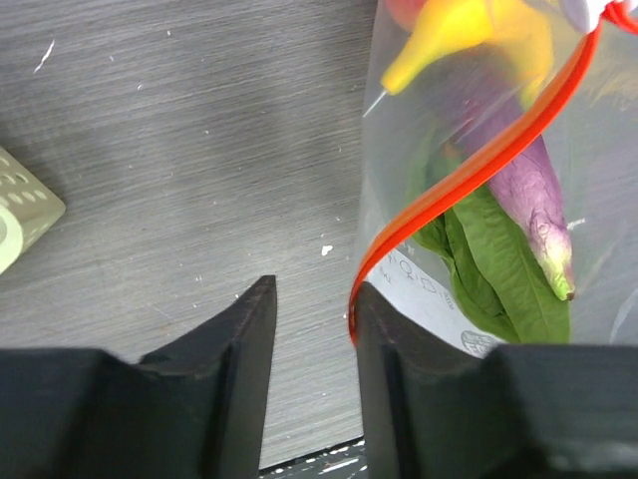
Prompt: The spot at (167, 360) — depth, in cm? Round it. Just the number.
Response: 7

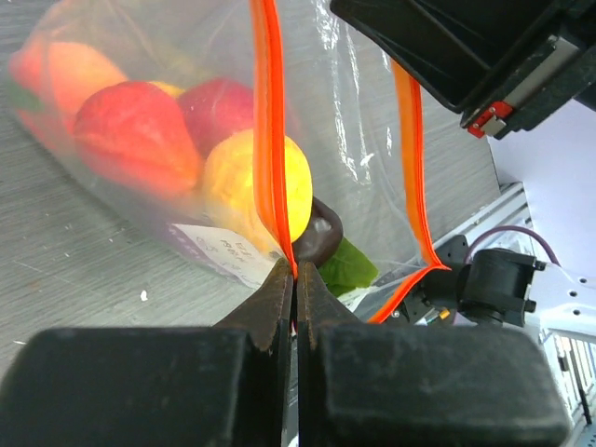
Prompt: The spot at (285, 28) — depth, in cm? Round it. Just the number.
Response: 41

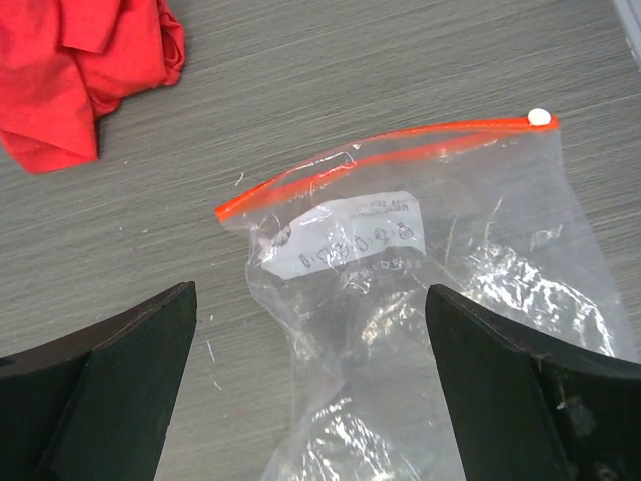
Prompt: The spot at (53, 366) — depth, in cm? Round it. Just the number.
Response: 7

